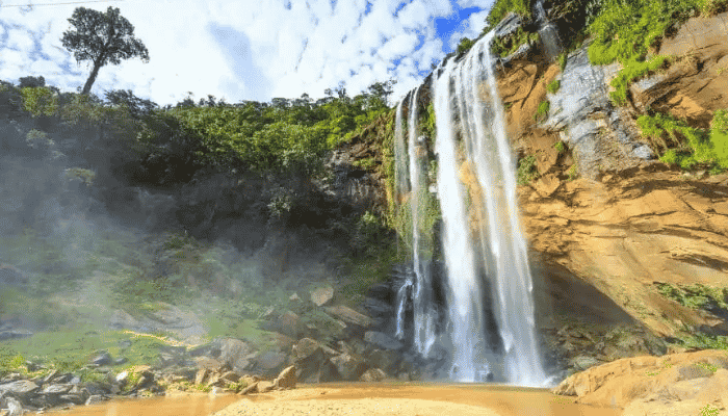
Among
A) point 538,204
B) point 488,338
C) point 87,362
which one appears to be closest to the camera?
point 87,362

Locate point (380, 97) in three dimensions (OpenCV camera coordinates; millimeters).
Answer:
(1711, -11756, 38094)

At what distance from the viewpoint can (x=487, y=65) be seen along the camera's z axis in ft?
47.2

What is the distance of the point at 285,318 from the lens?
1441cm

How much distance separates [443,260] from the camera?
17734mm

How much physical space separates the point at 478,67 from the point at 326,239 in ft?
37.8

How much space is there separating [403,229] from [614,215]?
9.58 meters

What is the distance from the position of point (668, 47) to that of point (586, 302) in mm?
10893

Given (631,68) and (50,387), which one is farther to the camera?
(631,68)

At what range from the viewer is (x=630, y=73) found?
1016cm

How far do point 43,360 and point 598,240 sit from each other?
56.4ft

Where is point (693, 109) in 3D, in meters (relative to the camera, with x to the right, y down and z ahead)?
(8.53, -2.55, 9.30)

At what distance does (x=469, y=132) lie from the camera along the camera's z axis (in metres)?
15.6

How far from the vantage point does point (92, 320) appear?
1230 centimetres

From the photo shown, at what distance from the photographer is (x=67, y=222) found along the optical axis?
701 inches

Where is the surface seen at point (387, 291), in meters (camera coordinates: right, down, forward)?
(1.15, 4.11, 17.62)

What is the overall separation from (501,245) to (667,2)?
9.44 meters

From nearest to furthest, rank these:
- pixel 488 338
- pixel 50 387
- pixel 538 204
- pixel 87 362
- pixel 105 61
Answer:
pixel 50 387
pixel 87 362
pixel 538 204
pixel 488 338
pixel 105 61

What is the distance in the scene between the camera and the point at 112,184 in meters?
20.2

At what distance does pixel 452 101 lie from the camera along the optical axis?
1622cm

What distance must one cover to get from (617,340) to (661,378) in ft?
36.0

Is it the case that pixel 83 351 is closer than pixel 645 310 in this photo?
Yes

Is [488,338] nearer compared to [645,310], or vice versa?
[645,310]
